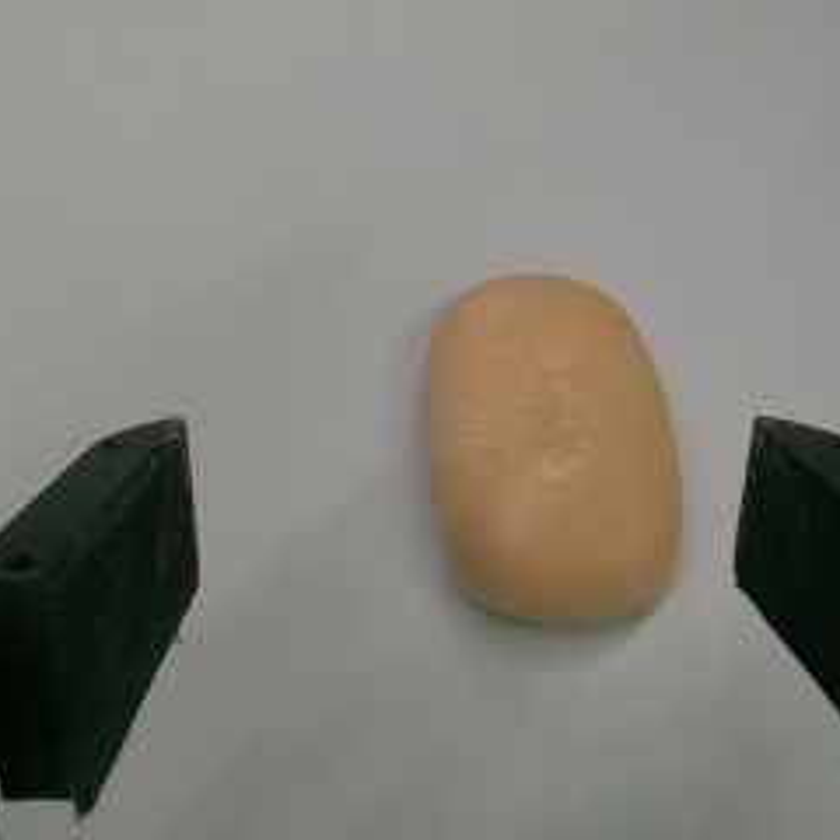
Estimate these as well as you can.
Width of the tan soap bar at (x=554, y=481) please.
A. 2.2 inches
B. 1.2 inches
A
